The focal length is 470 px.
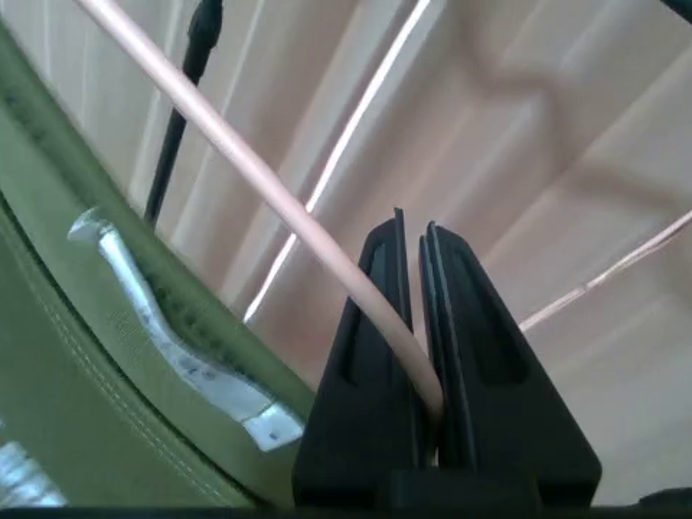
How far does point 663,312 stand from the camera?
52.2 cm

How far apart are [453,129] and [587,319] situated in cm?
30.8

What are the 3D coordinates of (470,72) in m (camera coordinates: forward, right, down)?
(0.526, 0.146, -0.216)

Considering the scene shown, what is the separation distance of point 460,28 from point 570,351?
44.6cm

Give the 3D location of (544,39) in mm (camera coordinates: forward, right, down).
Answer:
(479, 214, -236)

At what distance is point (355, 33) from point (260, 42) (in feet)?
0.49

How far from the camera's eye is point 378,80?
1.890ft

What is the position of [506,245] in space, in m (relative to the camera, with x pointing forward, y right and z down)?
(0.607, 0.218, -0.018)

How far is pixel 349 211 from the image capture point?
0.73 m

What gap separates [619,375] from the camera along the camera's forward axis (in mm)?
596

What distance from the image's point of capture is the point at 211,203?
88.8 cm

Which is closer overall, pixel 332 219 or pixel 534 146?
pixel 534 146

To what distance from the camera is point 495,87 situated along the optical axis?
0.53 meters

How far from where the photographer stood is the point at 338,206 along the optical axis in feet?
2.43

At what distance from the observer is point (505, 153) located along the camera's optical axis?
0.56 metres

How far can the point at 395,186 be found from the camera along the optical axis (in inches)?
26.15

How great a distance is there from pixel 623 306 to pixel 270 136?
1.768ft

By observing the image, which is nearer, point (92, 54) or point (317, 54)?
point (317, 54)

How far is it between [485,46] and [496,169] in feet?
0.48

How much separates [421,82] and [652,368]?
1.529 ft

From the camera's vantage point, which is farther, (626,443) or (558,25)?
(626,443)
